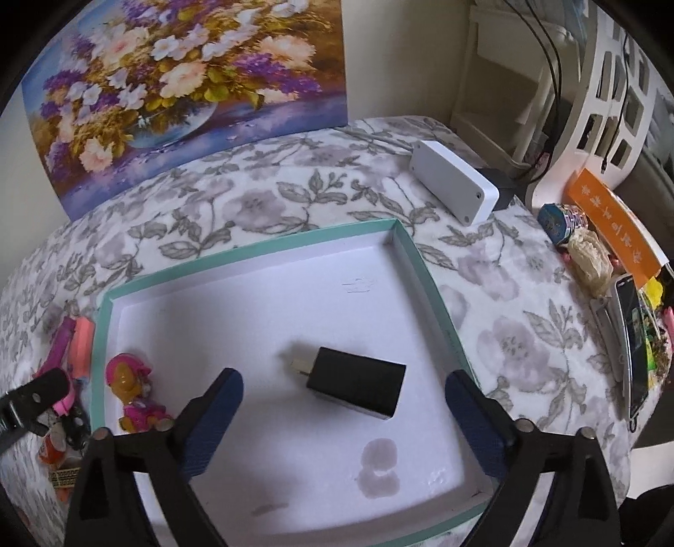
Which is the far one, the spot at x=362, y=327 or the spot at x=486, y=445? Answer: spot at x=362, y=327
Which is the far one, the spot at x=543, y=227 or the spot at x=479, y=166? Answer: spot at x=479, y=166
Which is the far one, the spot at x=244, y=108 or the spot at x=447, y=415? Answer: spot at x=244, y=108
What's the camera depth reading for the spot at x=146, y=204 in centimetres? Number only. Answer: 27.6
